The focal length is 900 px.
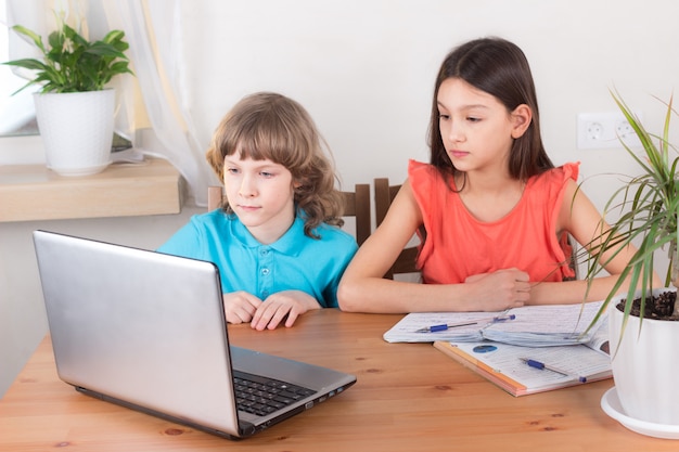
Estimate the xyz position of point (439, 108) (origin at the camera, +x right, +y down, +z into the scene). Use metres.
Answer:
(0.20, -0.23, 1.78)

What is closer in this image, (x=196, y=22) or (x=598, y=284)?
(x=598, y=284)

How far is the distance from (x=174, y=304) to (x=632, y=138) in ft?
5.37

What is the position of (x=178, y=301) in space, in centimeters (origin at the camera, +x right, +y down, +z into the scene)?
(-19, 9, 109)

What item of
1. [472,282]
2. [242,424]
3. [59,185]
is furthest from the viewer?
[59,185]

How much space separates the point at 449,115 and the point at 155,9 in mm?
881

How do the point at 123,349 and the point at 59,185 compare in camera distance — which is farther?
the point at 59,185

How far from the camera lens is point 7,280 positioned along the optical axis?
8.07 ft

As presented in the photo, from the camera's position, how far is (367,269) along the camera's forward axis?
174 cm

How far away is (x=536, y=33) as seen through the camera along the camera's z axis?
2.34 metres

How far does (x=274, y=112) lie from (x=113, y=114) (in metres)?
0.62

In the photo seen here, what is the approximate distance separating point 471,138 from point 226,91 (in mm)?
821

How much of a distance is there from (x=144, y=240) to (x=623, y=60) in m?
1.36

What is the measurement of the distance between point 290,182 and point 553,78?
88cm

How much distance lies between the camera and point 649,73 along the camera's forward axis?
2383mm

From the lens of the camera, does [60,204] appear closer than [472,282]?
No

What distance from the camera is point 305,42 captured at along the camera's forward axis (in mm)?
2318

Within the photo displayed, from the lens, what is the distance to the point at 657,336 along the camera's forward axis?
1070 mm

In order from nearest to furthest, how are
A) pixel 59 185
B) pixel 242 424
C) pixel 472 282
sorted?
pixel 242 424 < pixel 472 282 < pixel 59 185

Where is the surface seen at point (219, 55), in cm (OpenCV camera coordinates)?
(-31, -44, 231)

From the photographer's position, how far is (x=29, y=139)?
8.09ft

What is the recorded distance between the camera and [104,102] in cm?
224

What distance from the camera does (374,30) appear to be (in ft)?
7.61
